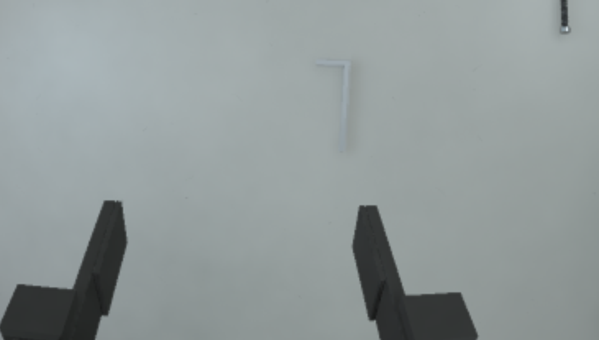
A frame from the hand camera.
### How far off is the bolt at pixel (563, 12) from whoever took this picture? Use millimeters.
It's roughly 302 mm from the lens.

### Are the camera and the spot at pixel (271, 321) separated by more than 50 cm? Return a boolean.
False

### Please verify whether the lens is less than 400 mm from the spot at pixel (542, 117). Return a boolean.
True

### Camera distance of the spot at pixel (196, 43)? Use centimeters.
It's roughly 36.1 cm from the lens.

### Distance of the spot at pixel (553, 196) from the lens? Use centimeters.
It's 32.2 cm away.

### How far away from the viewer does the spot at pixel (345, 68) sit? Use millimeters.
Approximately 337 mm.

